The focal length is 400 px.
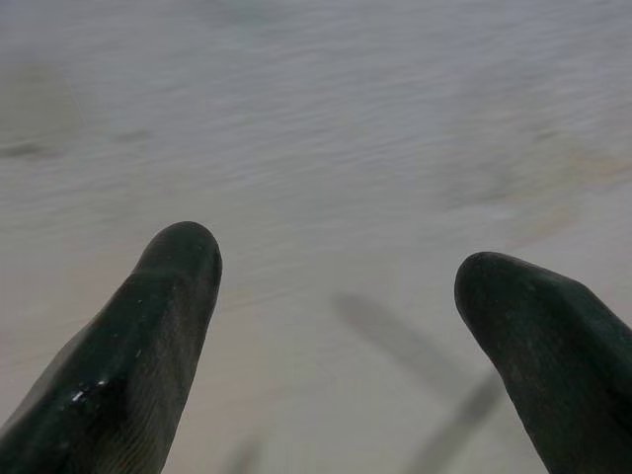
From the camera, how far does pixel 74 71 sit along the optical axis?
4.10 inches

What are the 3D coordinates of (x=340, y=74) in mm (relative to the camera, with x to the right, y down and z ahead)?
(6, -50, 126)

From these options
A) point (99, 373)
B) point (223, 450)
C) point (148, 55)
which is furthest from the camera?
point (223, 450)

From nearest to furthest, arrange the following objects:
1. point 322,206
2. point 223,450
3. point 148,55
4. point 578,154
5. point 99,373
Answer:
point 99,373 → point 148,55 → point 322,206 → point 578,154 → point 223,450

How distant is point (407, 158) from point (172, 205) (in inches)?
3.35

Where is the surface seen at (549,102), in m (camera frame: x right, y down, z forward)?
(0.091, -0.052, 0.158)

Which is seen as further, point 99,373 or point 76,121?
point 76,121

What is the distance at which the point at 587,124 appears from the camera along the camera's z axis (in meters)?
0.172

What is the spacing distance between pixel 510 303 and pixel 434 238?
0.097 meters

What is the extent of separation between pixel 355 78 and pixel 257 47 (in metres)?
0.032

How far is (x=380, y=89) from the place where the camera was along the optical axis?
0.434 feet

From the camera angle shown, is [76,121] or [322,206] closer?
[76,121]

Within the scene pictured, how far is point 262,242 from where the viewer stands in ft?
0.495

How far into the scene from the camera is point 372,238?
168mm

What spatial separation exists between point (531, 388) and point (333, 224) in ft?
0.310

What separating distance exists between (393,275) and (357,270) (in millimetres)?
19

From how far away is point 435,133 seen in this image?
14.9 cm

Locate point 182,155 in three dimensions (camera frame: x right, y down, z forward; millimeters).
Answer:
(-43, -25, 125)

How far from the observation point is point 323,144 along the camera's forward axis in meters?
0.137

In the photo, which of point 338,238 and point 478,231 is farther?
point 478,231

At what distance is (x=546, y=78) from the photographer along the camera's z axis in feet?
0.495

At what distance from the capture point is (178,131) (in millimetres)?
121

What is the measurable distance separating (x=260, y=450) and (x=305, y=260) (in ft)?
0.441
